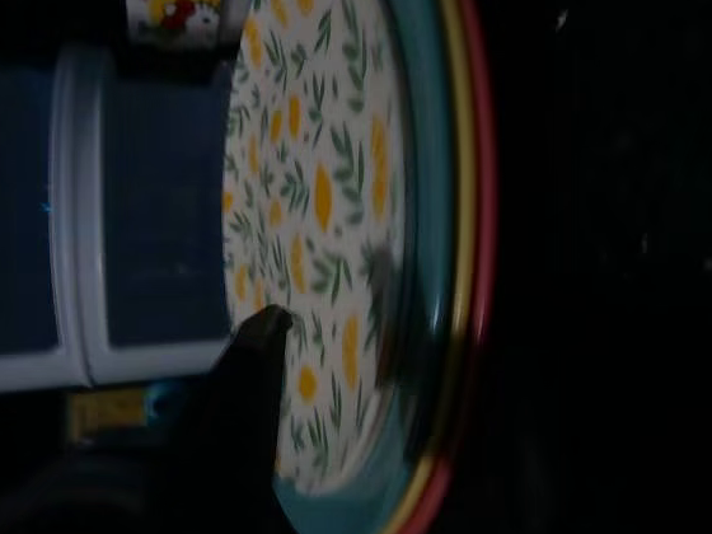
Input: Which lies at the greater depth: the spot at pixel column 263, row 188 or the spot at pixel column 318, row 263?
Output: the spot at pixel column 263, row 188
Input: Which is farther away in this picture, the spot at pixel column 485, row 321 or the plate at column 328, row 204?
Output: the plate at column 328, row 204
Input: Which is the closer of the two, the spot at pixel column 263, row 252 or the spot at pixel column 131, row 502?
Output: the spot at pixel column 131, row 502
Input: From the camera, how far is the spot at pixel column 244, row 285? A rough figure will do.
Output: 249 millimeters
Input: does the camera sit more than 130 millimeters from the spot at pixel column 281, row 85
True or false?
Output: true
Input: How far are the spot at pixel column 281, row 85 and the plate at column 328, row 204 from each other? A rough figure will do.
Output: 66 millimeters
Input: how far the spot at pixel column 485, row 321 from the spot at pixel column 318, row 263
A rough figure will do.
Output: 84 millimeters
